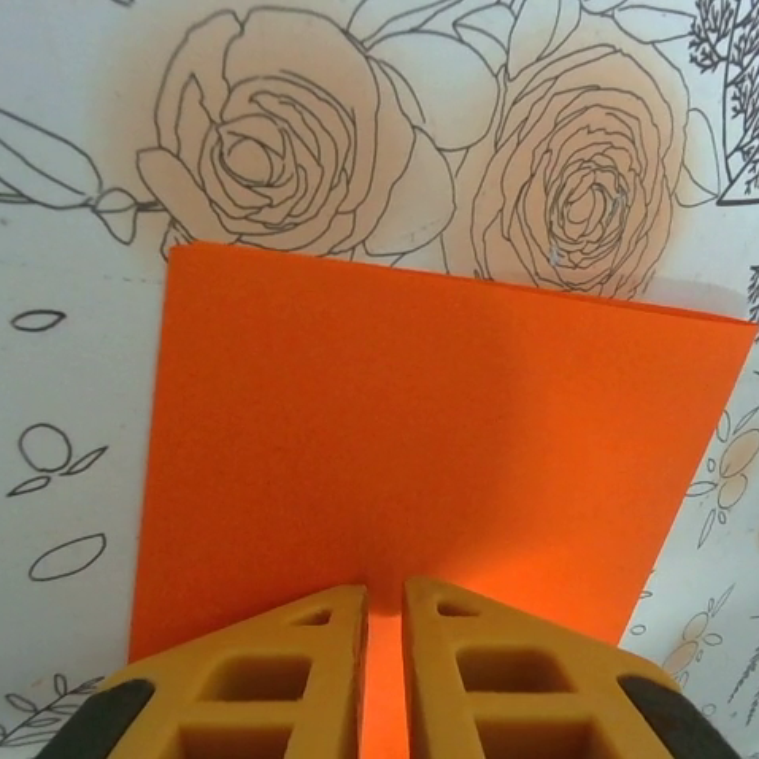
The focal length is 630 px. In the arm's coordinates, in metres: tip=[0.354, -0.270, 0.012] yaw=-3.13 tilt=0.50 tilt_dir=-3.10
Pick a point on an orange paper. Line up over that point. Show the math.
Orange paper: pixel (426, 442)
Where the gripper would land: (383, 610)
Offset right in the image ≈ 0.006 m
Offset up in the image ≈ 0.028 m
Image right, in the arm's axes = (cos(yaw), sin(yaw)) = (cos(-3.13), sin(-3.13)) = (-1.000, -0.012)
Image up, in the arm's axes = (-sin(yaw), cos(yaw)) = (0.012, -1.000)
Move = offset right × image right + offset up × image up = 0.006 × (-1.000, -0.012) + 0.028 × (0.012, -1.000) = (-0.006, -0.028) m
Goal = tip + move = (0.354, -0.270) + (-0.006, -0.028) = (0.348, -0.298) m
Distance to move = √((-0.006)² + (-0.028)²) = 0.029 m
Lined up before the move (within 0.02 m)? 0.029 ≥ 0.02, so no
